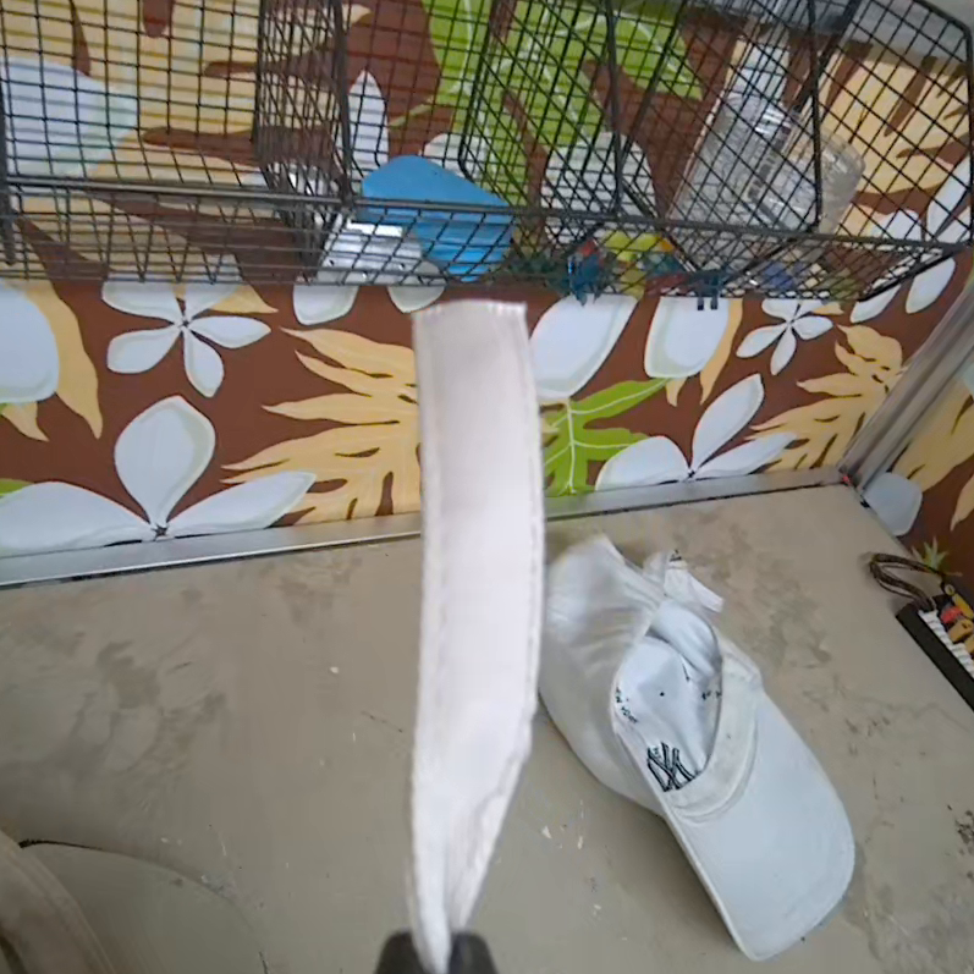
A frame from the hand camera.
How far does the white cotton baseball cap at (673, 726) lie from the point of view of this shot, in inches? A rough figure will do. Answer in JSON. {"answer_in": 23}
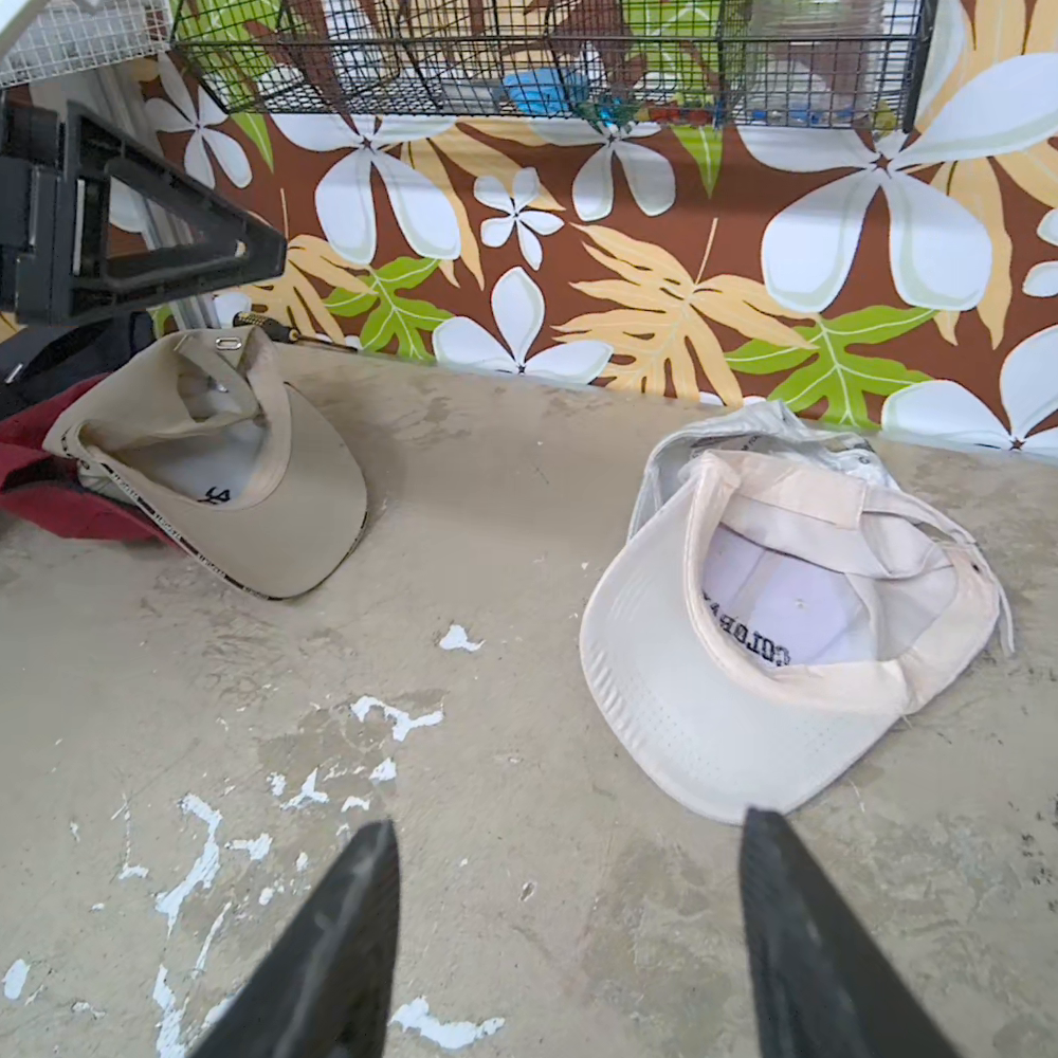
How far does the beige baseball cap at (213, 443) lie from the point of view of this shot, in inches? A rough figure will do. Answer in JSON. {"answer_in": 23}
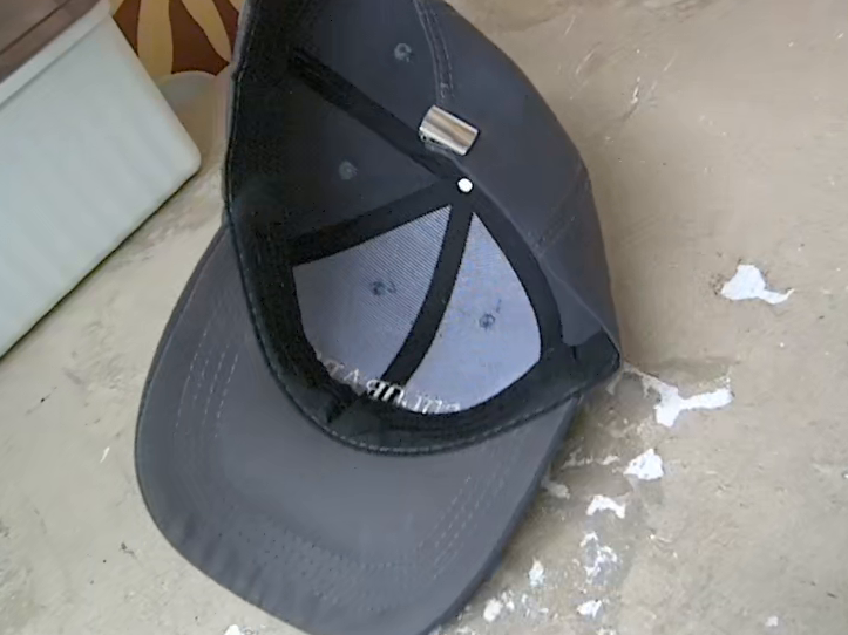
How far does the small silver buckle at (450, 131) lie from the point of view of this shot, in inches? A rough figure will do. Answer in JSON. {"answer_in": 13}
